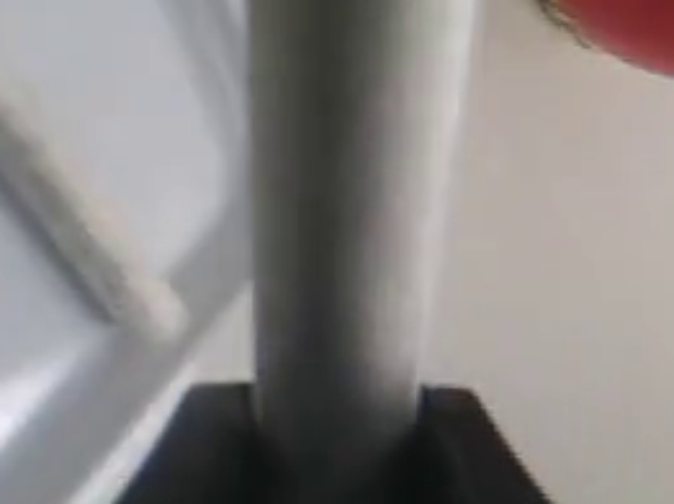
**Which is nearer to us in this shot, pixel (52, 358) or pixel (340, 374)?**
pixel (340, 374)

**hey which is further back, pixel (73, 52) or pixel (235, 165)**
pixel (235, 165)

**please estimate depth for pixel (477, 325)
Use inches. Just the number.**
17

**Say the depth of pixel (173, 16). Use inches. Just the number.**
12

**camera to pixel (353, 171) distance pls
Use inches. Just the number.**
3

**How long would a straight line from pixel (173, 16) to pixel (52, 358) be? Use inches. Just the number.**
3

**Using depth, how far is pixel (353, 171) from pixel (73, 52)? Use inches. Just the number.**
8

